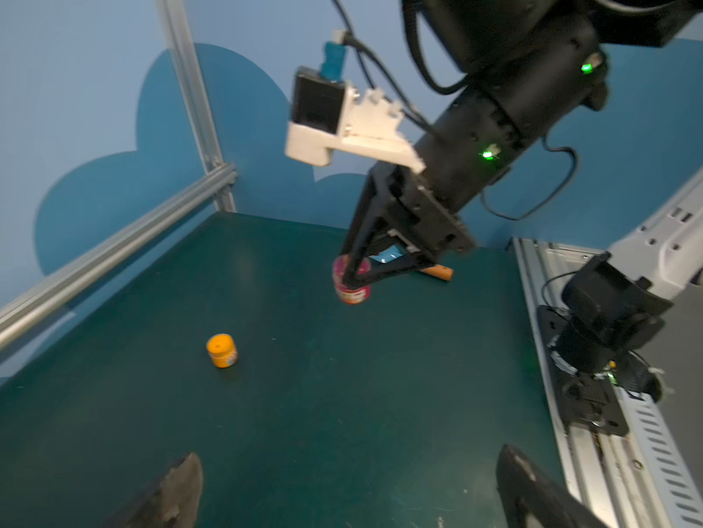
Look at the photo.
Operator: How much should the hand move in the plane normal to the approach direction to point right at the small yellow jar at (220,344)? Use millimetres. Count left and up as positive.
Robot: +170, -160
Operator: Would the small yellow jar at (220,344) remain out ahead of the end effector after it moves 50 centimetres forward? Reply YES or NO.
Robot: NO
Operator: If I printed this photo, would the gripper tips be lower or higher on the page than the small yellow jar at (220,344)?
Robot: lower
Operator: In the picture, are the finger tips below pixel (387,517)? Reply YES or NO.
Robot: NO
